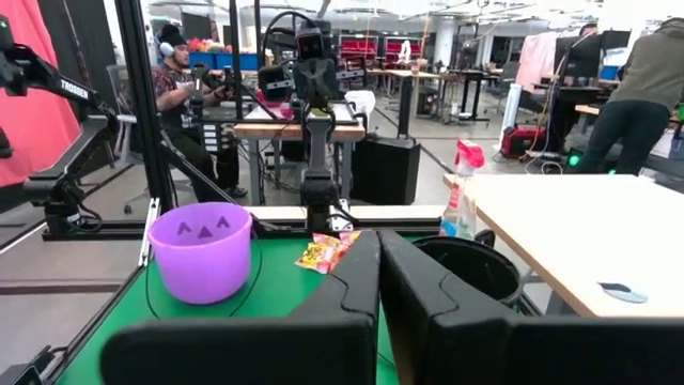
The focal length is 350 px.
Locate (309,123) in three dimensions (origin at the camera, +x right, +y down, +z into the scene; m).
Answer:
(-0.072, -0.153, 0.793)

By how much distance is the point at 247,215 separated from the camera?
0.649m

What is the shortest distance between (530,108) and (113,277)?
4537 millimetres

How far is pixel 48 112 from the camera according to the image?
3024 mm

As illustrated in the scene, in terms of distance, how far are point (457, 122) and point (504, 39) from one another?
1337 mm

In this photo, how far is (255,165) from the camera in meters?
2.255

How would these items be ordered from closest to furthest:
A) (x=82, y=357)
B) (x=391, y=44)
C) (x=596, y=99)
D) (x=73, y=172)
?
(x=82, y=357) → (x=73, y=172) → (x=596, y=99) → (x=391, y=44)

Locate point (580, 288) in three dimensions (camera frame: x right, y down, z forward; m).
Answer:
(0.449, 0.183, 0.645)

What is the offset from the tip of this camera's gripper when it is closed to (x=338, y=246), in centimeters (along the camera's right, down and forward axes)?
(-1.7, 10.5, 66.4)

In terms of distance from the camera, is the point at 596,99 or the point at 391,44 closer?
the point at 596,99

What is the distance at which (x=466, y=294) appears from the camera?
0.065 m

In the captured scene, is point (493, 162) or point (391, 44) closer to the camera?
point (493, 162)

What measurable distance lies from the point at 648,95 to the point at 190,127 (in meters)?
3.060

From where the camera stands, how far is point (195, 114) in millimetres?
2285

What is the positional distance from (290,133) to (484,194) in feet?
4.667

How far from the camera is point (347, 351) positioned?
35 millimetres

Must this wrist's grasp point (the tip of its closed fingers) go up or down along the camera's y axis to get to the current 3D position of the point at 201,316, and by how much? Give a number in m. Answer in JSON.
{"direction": "down", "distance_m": 0.193}

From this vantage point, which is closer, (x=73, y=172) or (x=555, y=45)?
(x=73, y=172)

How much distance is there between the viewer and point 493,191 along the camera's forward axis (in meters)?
1.103

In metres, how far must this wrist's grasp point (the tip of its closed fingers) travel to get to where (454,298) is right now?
0.047

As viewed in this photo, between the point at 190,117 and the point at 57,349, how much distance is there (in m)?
1.996

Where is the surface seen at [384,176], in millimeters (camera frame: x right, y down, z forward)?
(375, -120, 3037)

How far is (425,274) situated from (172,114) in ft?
8.177

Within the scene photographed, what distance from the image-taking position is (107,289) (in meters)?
2.012

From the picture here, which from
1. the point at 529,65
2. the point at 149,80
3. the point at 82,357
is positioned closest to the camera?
the point at 82,357

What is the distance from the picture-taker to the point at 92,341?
0.527 meters

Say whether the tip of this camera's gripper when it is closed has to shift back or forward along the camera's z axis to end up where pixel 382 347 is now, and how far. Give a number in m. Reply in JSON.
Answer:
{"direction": "forward", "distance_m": 0.422}
